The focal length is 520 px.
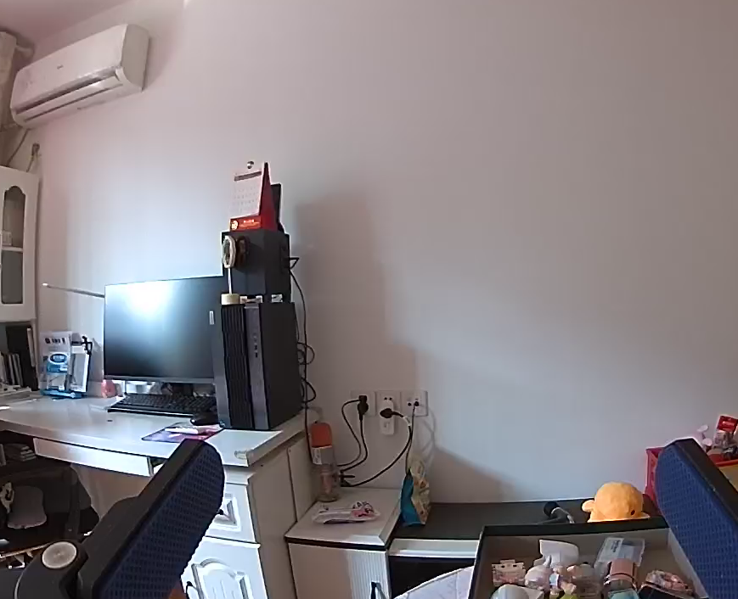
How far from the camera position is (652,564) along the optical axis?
0.571 metres

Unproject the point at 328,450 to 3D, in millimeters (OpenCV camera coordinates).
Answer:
(-139, 487, 1640)

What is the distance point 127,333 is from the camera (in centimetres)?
179.3

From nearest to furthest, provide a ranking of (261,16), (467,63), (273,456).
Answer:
(273,456) → (467,63) → (261,16)

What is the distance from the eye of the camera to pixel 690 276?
148.3cm

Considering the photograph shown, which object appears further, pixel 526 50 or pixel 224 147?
pixel 224 147

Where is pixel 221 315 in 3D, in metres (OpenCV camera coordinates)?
(-0.429, 0.046, 1.475)

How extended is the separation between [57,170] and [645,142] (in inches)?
99.53

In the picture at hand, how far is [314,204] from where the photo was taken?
70.90 inches

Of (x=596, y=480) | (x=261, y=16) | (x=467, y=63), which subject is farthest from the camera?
(x=261, y=16)

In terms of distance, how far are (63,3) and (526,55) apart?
2219mm

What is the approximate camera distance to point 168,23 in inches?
79.21

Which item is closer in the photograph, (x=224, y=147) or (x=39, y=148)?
(x=224, y=147)

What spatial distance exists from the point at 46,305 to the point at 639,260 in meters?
2.498

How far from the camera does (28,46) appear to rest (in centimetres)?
223.4

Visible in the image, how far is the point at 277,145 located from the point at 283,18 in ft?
1.828

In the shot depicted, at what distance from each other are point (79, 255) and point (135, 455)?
3.854 ft

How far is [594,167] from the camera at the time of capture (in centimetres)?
157.2

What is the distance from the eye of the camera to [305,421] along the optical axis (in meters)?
1.632

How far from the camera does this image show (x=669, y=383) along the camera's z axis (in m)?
1.491

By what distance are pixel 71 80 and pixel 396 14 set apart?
146.2cm

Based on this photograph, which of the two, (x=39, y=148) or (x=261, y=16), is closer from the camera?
(x=261, y=16)

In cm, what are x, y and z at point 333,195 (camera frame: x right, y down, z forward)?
(-12.7, -35.8, 178.5)
